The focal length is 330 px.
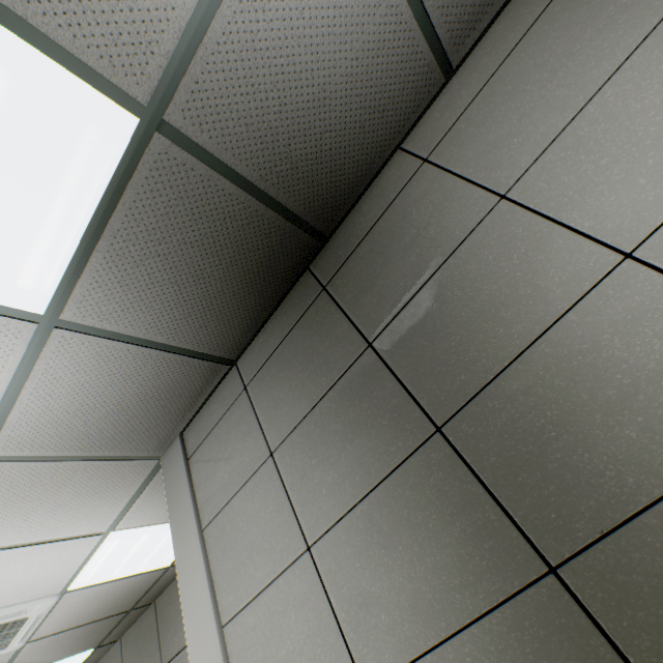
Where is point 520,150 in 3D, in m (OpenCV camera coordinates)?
(0.76, -0.72, 1.32)

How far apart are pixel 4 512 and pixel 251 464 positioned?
1.70 m

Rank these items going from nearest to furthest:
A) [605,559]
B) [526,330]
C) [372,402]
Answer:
[605,559], [526,330], [372,402]

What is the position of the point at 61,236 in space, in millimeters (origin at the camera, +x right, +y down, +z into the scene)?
(-1075, -378, 1320)

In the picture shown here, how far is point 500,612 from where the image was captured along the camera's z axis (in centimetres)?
98

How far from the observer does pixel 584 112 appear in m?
1.20

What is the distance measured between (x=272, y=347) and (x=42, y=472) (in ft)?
5.33

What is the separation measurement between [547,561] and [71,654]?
599 centimetres

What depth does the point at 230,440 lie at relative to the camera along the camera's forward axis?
6.72 feet

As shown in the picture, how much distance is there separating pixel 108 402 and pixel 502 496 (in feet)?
6.74

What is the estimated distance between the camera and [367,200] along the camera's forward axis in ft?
5.98

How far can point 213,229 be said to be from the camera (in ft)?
5.18

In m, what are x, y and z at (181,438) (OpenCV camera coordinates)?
(-1.08, 0.77, 2.39)

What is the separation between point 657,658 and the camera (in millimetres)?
775

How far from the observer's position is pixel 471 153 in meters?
1.47

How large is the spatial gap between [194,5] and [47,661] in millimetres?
6391

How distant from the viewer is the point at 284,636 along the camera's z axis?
4.71 feet

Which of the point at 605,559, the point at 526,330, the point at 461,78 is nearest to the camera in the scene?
the point at 605,559

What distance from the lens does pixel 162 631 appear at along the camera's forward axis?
3.99m

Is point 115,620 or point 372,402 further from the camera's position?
point 115,620

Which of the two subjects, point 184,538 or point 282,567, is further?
point 184,538

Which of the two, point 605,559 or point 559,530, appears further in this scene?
point 559,530

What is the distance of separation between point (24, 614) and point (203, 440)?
260 centimetres
